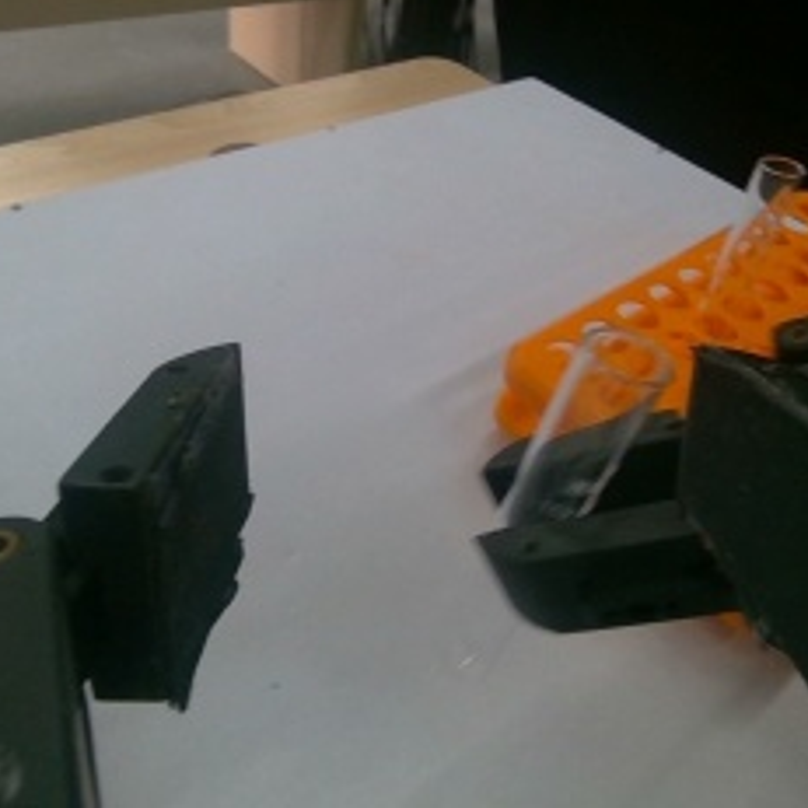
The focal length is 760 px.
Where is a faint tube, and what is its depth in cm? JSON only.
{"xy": [550, 466], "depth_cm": 14.5}
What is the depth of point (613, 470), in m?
0.14
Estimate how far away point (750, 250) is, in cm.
28.2
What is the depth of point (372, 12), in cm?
176.5
